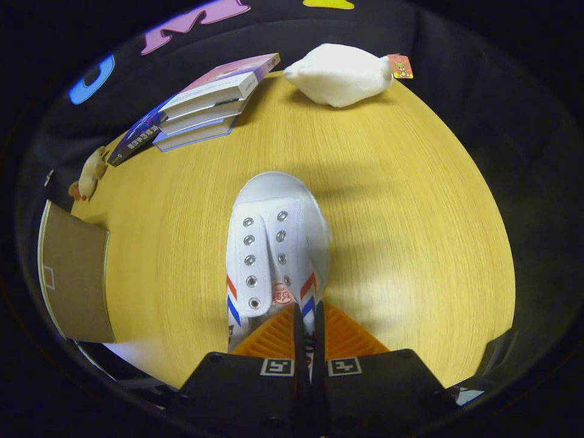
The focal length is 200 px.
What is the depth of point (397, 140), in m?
0.224
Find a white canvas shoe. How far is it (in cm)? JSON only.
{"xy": [272, 243], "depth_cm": 14.9}
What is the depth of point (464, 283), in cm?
14.8
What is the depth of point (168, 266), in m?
0.199
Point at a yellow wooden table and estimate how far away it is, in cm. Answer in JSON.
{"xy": [403, 213], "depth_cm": 18.5}
